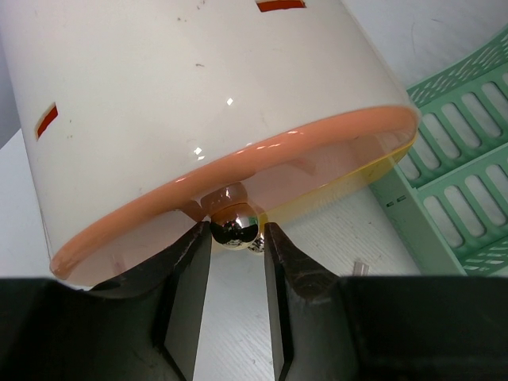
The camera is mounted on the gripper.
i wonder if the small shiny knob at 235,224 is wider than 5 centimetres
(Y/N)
N
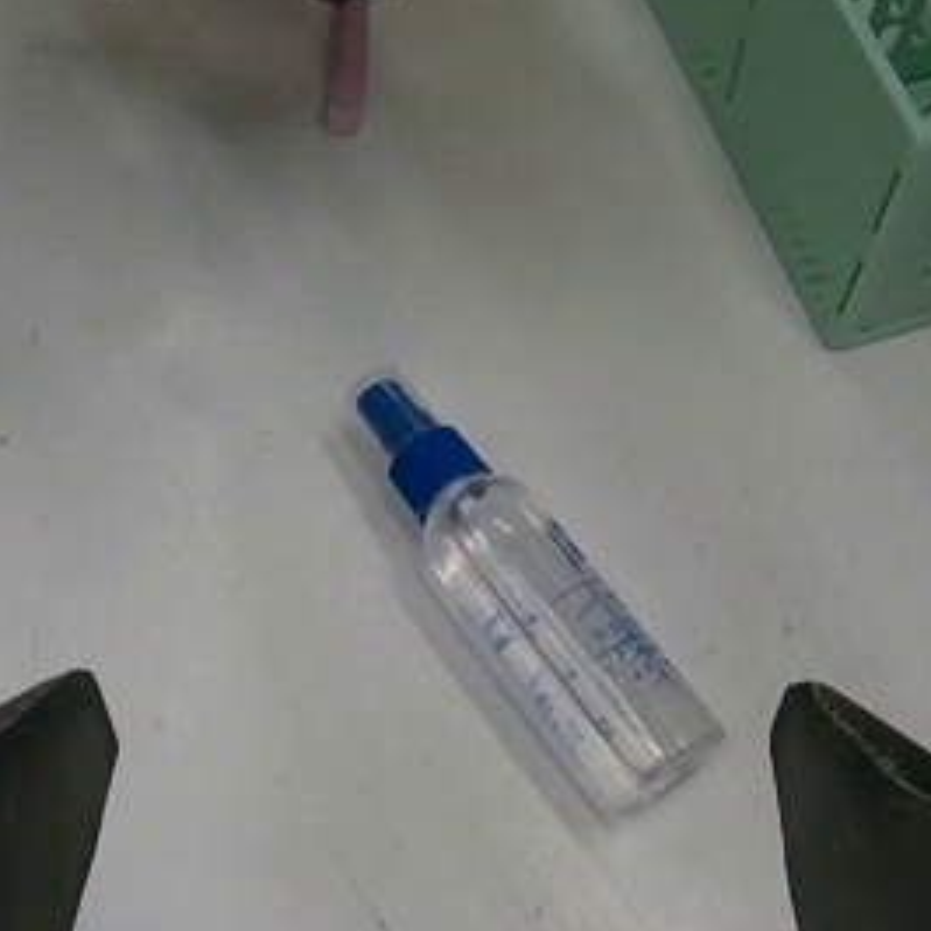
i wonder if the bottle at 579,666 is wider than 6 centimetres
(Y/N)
N
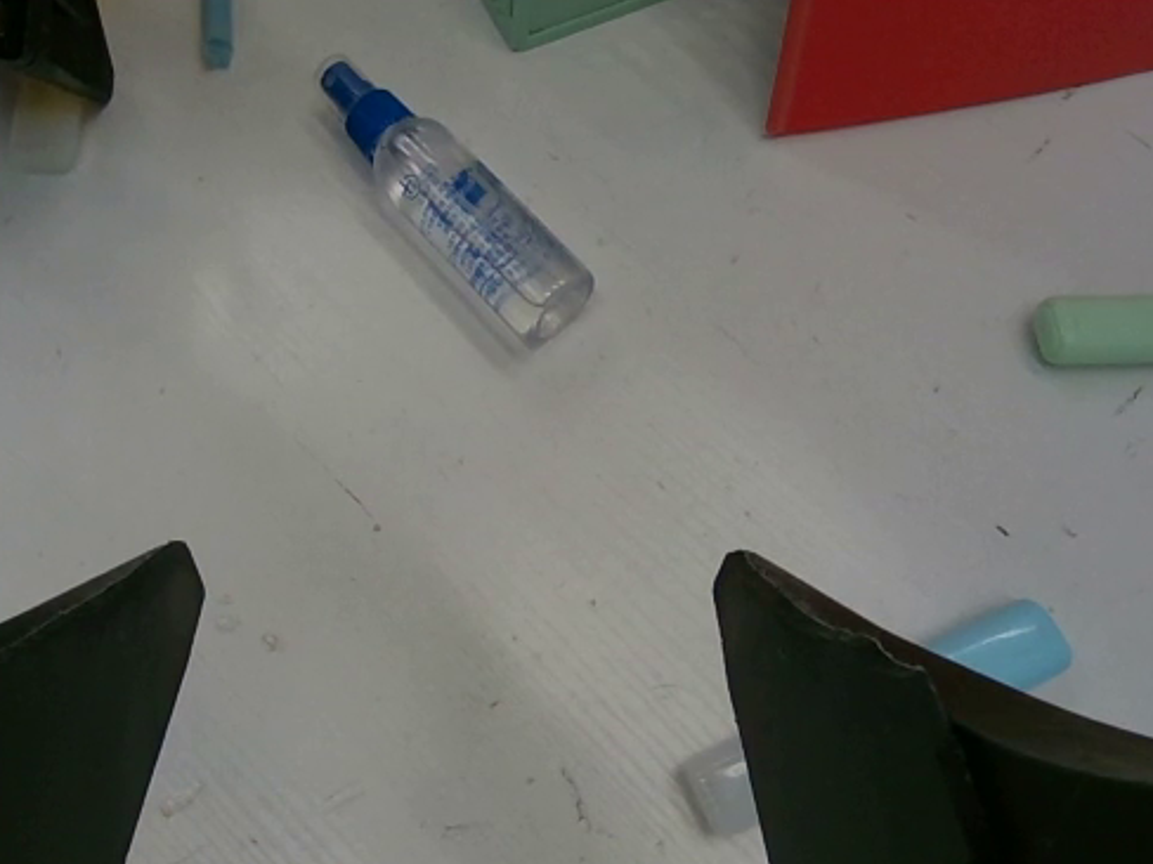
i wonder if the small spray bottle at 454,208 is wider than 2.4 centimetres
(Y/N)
Y
